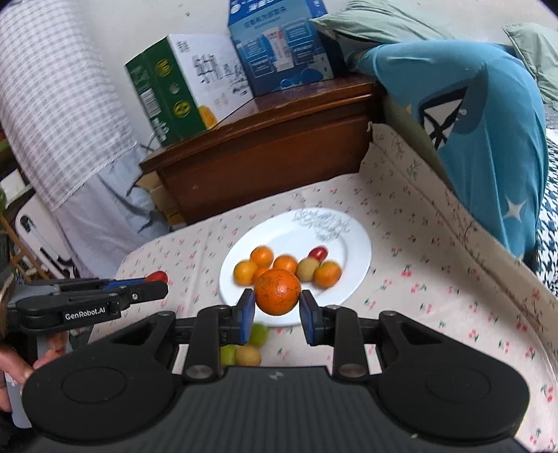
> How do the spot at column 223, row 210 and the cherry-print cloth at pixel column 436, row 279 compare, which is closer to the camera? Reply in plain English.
The cherry-print cloth at pixel column 436, row 279.
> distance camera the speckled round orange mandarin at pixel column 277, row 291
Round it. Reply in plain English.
Around 14cm.
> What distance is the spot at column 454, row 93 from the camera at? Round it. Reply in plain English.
Around 16cm.
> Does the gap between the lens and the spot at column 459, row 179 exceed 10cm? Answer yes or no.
yes
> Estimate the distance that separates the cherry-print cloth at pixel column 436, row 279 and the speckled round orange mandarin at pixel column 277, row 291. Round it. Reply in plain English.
Just about 20cm.
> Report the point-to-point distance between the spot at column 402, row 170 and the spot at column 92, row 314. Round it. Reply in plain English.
Best guess: 38cm.
